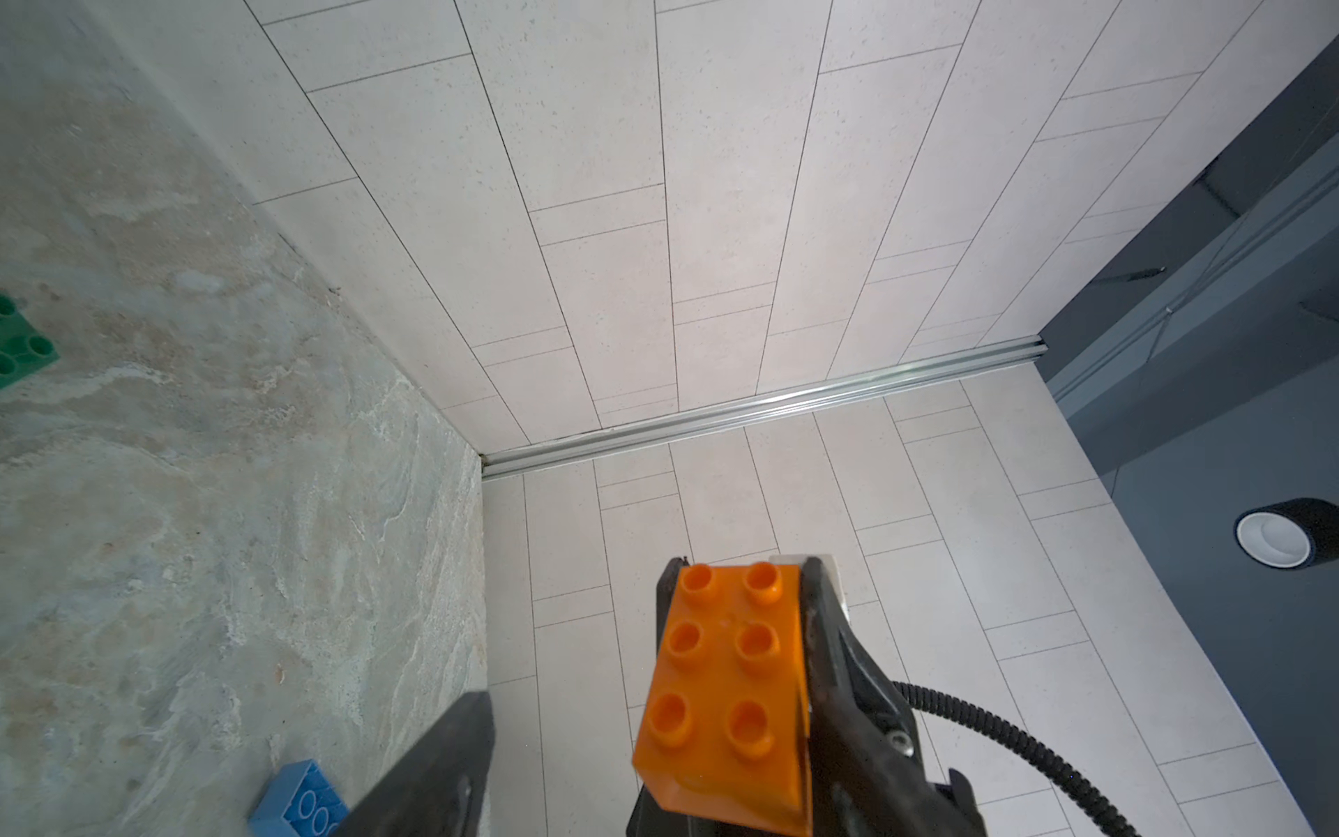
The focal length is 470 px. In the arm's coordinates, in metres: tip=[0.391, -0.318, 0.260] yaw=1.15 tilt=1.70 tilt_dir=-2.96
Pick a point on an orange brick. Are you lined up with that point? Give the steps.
Orange brick: at (732, 681)
Spot straight below the gripper: left of the picture
Error right in the picture ≈ -0.004 m
Error up in the picture ≈ -0.014 m
Picture right, in the arm's axes = (cos(yaw), sin(yaw)) = (cos(1.15), sin(1.15)) = (0.408, 0.913)
Picture up, in the arm's axes = (-sin(yaw), cos(yaw)) = (-0.913, 0.408)
Move = error right × picture right + error up × picture up = -0.004 × (0.408, 0.913) + (-0.014) × (-0.913, 0.408) = (0.011, -0.009) m
Goal = tip + move = (0.391, -0.318) + (0.011, -0.009) = (0.402, -0.327) m
Distance to move = √(0.011² + (-0.009)²) = 0.014 m
Lined up (within 0.02 m)? 0.014 < 0.02, so yes
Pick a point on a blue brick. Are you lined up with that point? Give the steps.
Blue brick: at (301, 800)
Spot straight below the gripper: left of the picture
Error right in the picture ≈ 0.066 m
Error up in the picture ≈ 0.191 m
Picture right, in the arm's axes = (cos(yaw), sin(yaw)) = (cos(1.15), sin(1.15)) = (0.408, 0.913)
Picture up, in the arm's axes = (-sin(yaw), cos(yaw)) = (-0.913, 0.408)
Move = error right × picture right + error up × picture up = 0.066 × (0.408, 0.913) + 0.191 × (-0.913, 0.408) = (-0.147, 0.138) m
Goal = tip + move = (0.391, -0.318) + (-0.147, 0.138) = (0.244, -0.180) m
Distance to move = √((-0.147)² + 0.138²) = 0.202 m
Lined up (within 0.02 m)? 0.202 ≥ 0.02, so no
